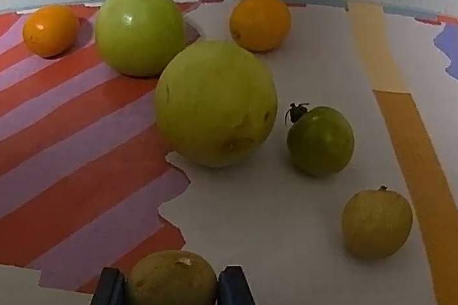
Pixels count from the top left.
I want a half-size crop that includes the green fruit @ 138,29. Which half do I discard, left or right?
A) left
B) right
B
Which wording, closer to or farther from, turns 'the dull yellow-green fruit @ 170,291 is ___ the lens than the green fruit @ 138,29' into a correct statement?
A) farther from
B) closer to
B
Which is horizontally closer to the image's left edge, the green fruit @ 138,29 or the larger yellow-green fruit @ 214,96?
A) the larger yellow-green fruit
B) the green fruit
B
